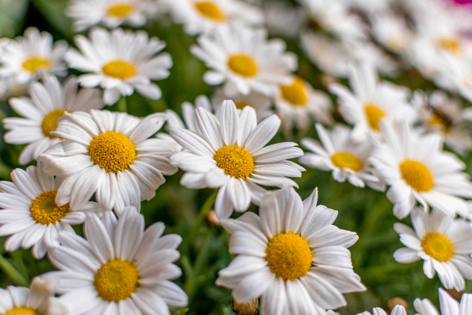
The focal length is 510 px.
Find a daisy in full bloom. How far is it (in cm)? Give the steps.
Pixel: (108, 158)
Edge pixels: (40, 159), (179, 149)
Span in pixels = √((179 - 40)² + (159 - 149)²) = 139 px
Real span ≈ 3.9 cm
Distance = focal length · real span / span in pixels = 510 · 3.9 / 139 = 14.3 cm
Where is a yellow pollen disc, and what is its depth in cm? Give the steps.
Pixel: (289, 255)
Edge pixels: (275, 235), (302, 276)
Span in pixels = √((302 - 275)² + (276 - 235)²) = 49 px
Real span ≈ 1.3 cm
Distance = focal length · real span / span in pixels = 510 · 1.3 / 49 = 13.5 cm
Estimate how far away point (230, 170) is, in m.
0.143
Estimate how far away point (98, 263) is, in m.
0.136
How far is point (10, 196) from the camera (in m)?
0.143
